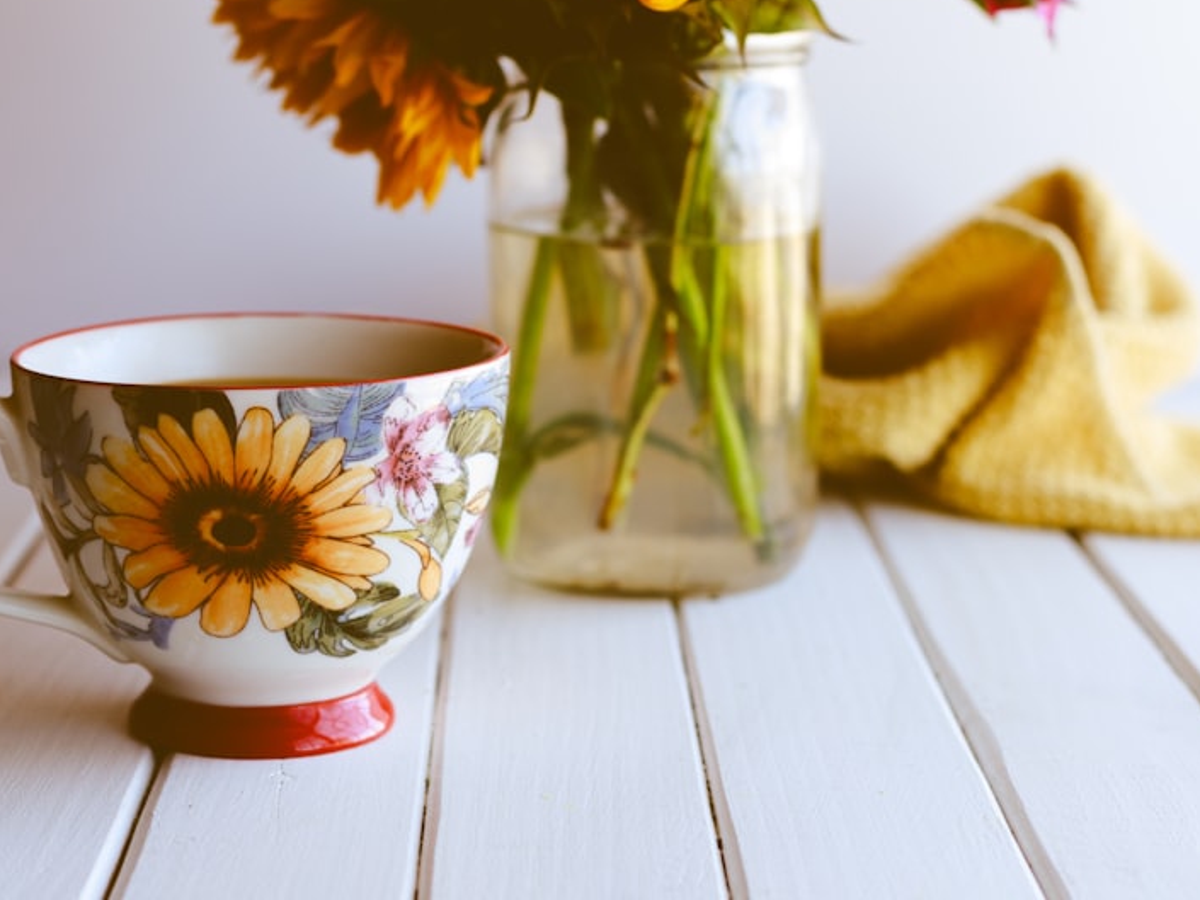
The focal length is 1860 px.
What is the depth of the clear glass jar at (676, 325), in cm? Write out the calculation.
Edge pixels: (753, 36), (750, 589)
Actual size ≈ 18.3 cm
Size in the image = √((753 − 750)² + (589 − 36)²) = 553 px
Distance = focal length × actual size / size in the image = 1860 × 18.3 / 553 = 61.6 cm
